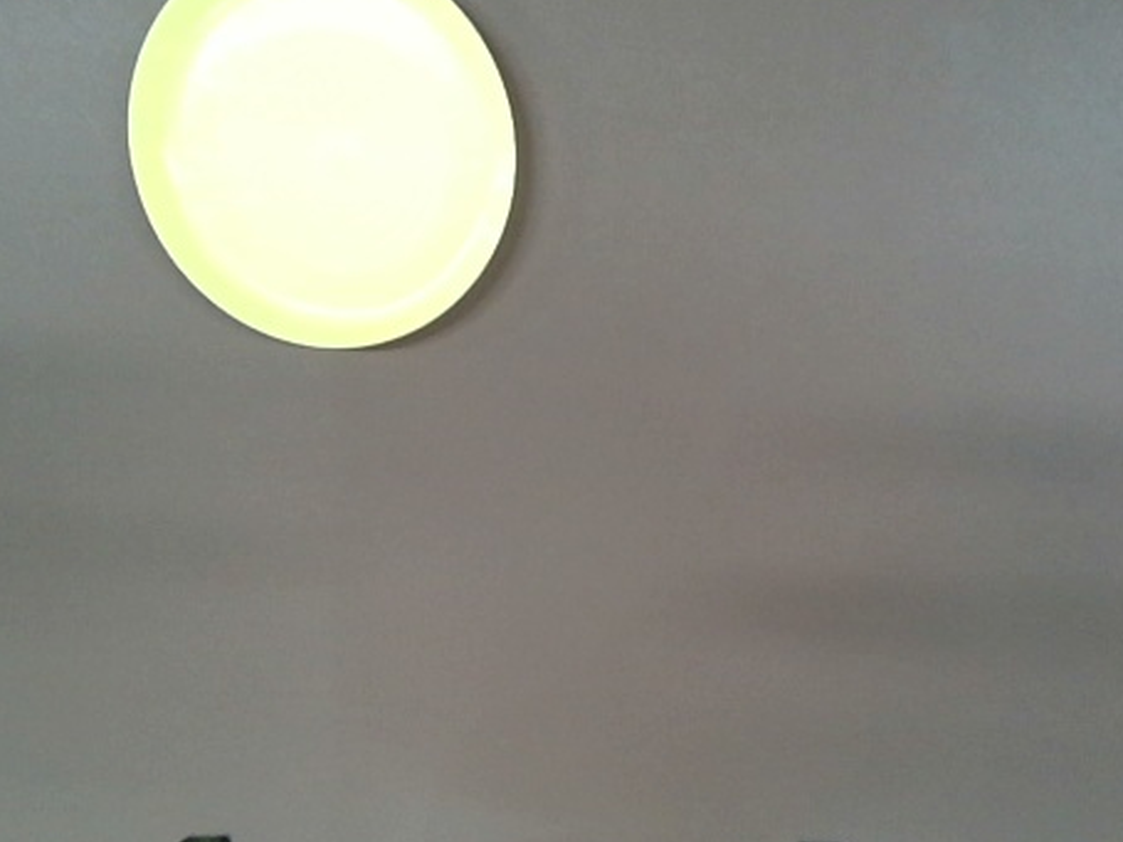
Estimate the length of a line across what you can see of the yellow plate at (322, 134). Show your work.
Actual size: about 18.6 cm
Edges: (129, 141), (514, 141)
Apparent size = 514 - 129 = 385 px
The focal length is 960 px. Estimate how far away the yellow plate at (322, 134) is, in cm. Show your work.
Distance = focal length * actual size / apparent size = 960 * 18.6 / 385 = 46.4 cm
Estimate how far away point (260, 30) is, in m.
0.449
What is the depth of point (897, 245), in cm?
47.5
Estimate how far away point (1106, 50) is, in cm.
44.5
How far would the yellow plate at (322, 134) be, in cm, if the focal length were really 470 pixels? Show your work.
Distance = focal length * actual size / apparent size = 470 * 18.6 / 385 = 22.7 cm
